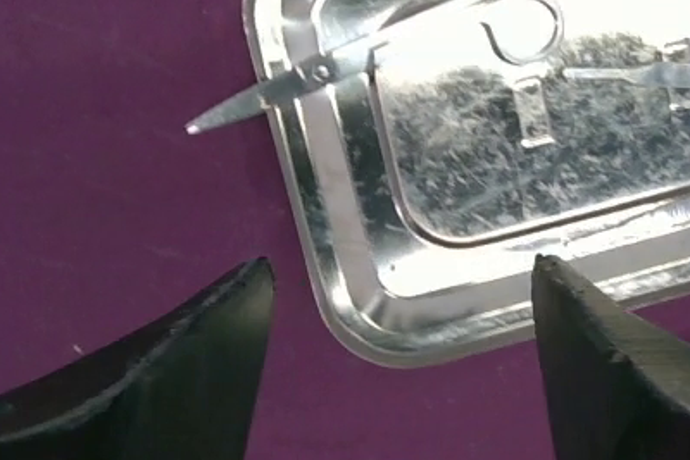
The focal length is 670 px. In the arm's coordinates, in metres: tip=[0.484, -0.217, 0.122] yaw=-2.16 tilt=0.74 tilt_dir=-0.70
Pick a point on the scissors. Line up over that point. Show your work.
Scissors: at (323, 69)
Spot straight below the gripper: (387, 189)
Gap right in the image ≈ -0.023 m
Gap up in the image ≈ 0.044 m
Image right, in the arm's axes = (cos(yaw), sin(yaw)) = (cos(-2.16), sin(-2.16)) = (-0.556, -0.831)
Image up, in the arm's axes = (-sin(yaw), cos(yaw)) = (0.831, -0.556)
Move = gap right * image right + gap up * image up = -0.023 * (-0.556, -0.831) + 0.044 * (0.831, -0.556) = (0.049, -0.005) m
Target = tip + move = (0.484, -0.217) + (0.049, -0.005) = (0.533, -0.222) m
Length of the move = sqrt(0.049^2 + (-0.005)^2) = 0.049 m
Already lined up (within 0.02 m)? 0.049 >= 0.02, so no
